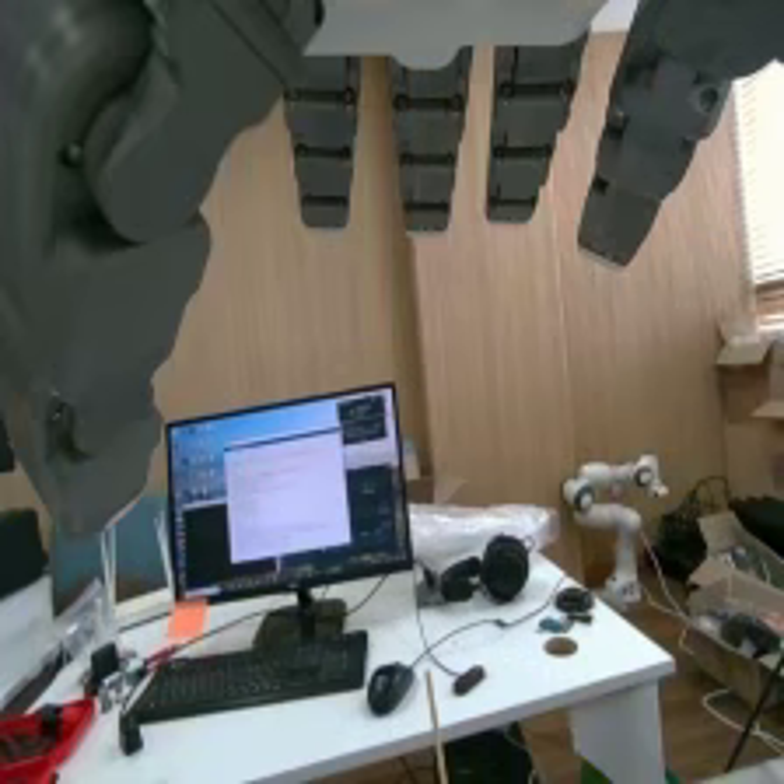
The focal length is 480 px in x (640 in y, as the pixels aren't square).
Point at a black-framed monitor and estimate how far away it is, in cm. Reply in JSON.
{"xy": [299, 495], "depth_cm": 108.6}
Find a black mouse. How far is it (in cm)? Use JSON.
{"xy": [386, 687], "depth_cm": 79.3}
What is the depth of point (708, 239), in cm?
293.2
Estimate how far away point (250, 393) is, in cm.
263.0
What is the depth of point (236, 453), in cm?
109.9
